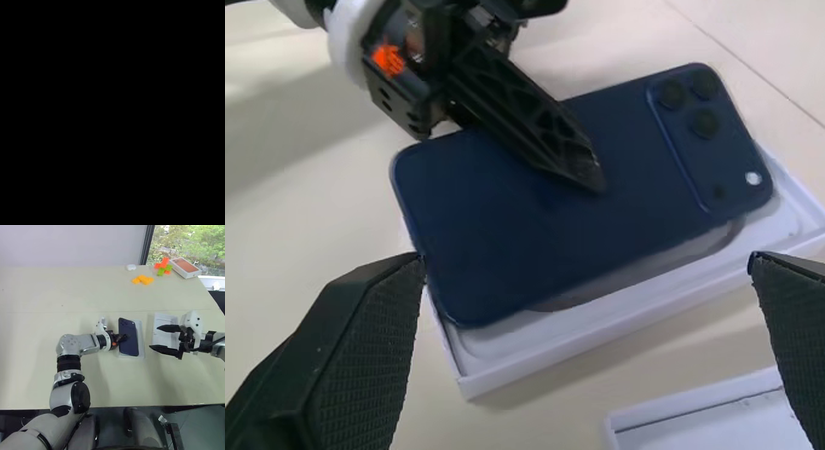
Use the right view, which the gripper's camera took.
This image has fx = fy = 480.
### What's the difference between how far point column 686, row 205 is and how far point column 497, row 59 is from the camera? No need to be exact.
1 inch.

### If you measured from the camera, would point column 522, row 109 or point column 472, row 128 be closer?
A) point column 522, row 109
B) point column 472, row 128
A

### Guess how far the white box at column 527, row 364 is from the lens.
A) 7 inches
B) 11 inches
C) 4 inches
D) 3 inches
A

